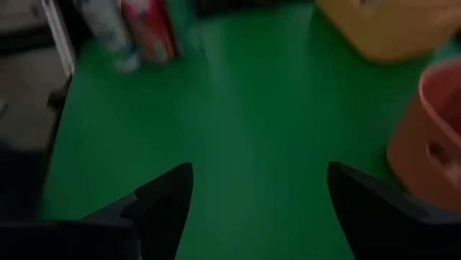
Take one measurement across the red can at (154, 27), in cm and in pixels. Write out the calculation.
Real size ≈ 6.6 cm
Opposite edges: (132, 33), (170, 24)
Apparent size = √((170 - 132)² + (33 - 24)²) = 39 px
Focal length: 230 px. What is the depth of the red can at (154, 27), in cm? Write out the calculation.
Distance from the camera = focal length × real size / apparent size = 230 × 6.6 / 39 = 38.9 cm
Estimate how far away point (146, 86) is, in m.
0.424
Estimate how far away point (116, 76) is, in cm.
44.5
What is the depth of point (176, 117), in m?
0.379
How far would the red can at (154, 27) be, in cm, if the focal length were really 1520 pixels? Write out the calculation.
Distance from the camera = focal length × real size / apparent size = 1520 × 6.6 / 39 = 257.2 cm
